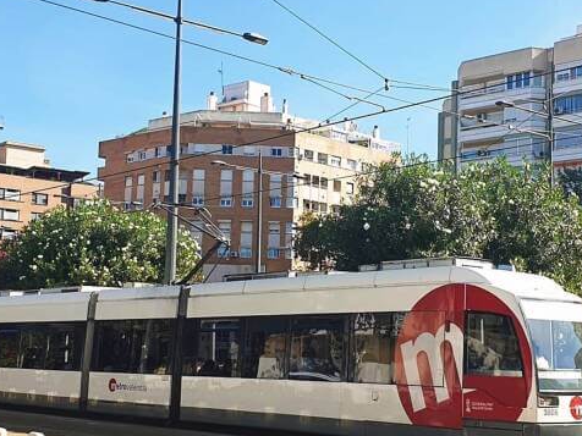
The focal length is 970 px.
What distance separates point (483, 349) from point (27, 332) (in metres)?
14.1

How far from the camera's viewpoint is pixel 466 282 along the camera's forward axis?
52.0 ft

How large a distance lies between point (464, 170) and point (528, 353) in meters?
22.1

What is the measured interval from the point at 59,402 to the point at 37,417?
2.15 ft

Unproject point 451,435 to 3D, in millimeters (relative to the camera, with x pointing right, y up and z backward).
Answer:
(2557, -3469, -15551)

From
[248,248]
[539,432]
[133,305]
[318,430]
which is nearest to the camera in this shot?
[539,432]

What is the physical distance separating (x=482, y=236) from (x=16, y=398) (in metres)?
16.2

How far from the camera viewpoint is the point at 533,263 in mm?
33511

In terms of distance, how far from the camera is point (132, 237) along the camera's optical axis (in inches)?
1518

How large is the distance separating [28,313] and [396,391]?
1267 cm

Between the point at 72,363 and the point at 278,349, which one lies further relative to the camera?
the point at 72,363

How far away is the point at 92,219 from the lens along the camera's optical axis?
38583mm

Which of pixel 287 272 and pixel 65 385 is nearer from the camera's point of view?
pixel 287 272

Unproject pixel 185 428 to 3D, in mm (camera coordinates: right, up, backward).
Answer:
(-2366, -4709, -21556)

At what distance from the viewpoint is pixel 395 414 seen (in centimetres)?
1633

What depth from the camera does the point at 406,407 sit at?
53.0ft

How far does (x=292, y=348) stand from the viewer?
60.3 feet

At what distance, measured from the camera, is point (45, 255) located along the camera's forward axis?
1502 inches

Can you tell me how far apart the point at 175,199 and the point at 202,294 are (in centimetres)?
397

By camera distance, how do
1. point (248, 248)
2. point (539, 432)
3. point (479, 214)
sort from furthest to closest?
point (248, 248) → point (479, 214) → point (539, 432)

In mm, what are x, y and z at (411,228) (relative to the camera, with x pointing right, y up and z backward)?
(4247, -393, -34577)

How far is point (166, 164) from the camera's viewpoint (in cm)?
7856

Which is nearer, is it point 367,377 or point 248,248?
point 367,377
